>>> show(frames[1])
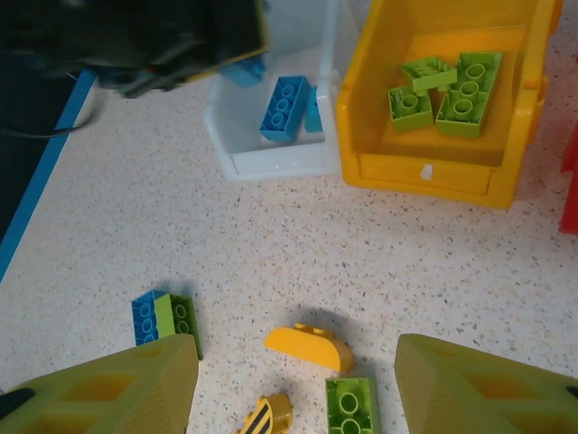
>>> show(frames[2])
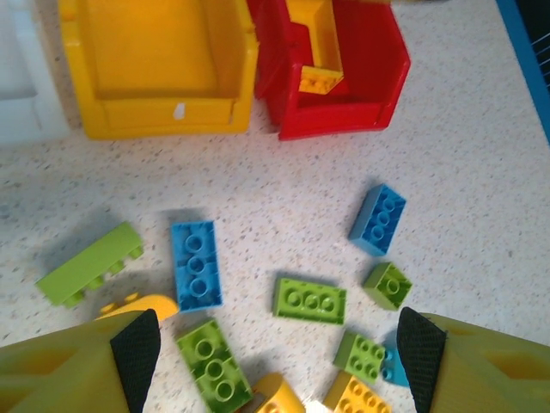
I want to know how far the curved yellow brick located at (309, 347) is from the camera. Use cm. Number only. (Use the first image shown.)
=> 25.4
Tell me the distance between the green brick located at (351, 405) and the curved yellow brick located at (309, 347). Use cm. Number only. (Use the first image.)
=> 4.7
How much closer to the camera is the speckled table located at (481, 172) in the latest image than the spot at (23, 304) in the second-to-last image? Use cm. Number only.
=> 7.2
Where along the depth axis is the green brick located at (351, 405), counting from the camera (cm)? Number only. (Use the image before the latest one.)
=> 24.1
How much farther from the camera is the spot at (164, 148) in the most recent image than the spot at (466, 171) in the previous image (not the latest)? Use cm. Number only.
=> 4.5
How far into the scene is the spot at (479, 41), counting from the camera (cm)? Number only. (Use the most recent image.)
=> 47.6
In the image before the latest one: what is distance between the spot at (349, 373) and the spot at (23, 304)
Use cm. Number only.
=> 47.1
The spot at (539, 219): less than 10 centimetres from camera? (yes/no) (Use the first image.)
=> no
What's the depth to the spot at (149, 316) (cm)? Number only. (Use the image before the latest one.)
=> 34.5
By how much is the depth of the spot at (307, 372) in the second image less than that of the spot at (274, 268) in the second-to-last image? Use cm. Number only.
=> 4.5
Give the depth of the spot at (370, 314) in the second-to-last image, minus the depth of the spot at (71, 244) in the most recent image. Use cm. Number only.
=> 3.6
